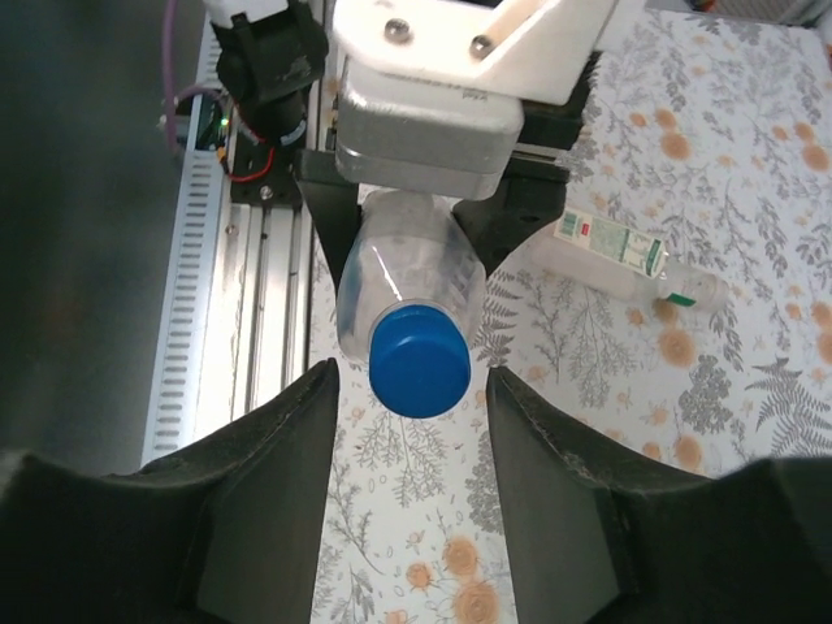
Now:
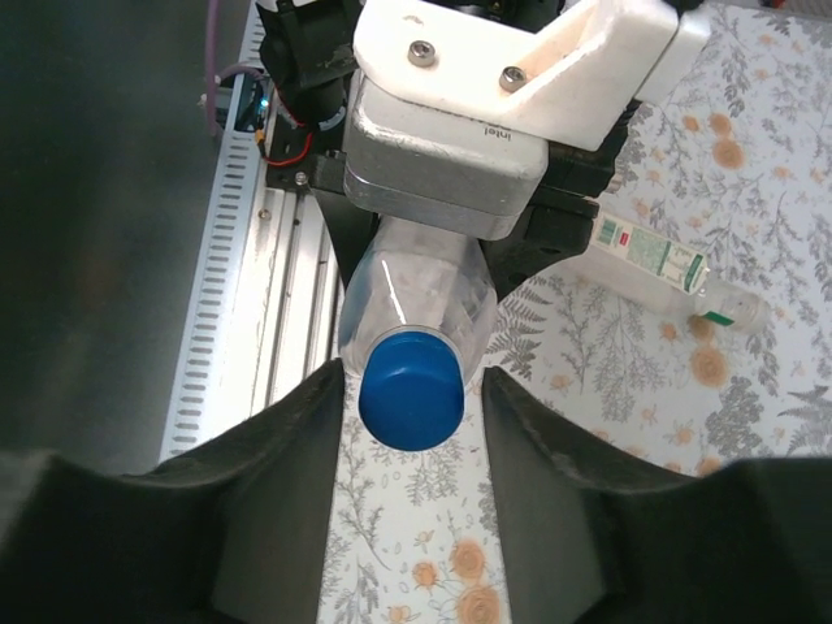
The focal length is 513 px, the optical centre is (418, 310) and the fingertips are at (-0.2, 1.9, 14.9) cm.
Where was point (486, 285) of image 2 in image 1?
[473, 261]
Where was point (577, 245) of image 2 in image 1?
[555, 208]
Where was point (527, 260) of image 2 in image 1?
[507, 233]
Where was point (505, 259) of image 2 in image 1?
[486, 236]
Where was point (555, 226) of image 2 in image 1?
[532, 194]
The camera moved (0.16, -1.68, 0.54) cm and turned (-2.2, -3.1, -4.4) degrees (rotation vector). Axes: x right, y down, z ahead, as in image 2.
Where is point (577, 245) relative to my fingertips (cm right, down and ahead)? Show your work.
Match in image 1: (555, 208)
Lens distortion: small
Corrected for the turn = (555, 208) rotated by (2.2, 3.1, 4.4) degrees = (595, 198)
Shift in y = 198 - 245 = -47 px
Pixels from centre = 198 - 310 = -112 px
Depth = (focal length * move down - pixels from centre * move ahead) / shift = (513 * (-1.68) - (-112) * 0.54) / (-47) = (-861.84 - (-60.48)) / (-47) = -801.36 / (-47) = 17.1 cm
Right of the camera = (x - centre x) * depth / focal length = (577 - 418) * 17.1 / 513 = 5.3 cm
Down from the camera = (y - centre y) * depth / focal length = (245 - 310) * 17.1 / 513 = -2.2 cm
From the fingertips = (right, down, depth) - fingertips = (5.3, -2.2, 17.1) - (-0.2, 1.9, 14.9) = (5.5, -4.1, 2.2) cm
Would closing now pinch that exact spot? no
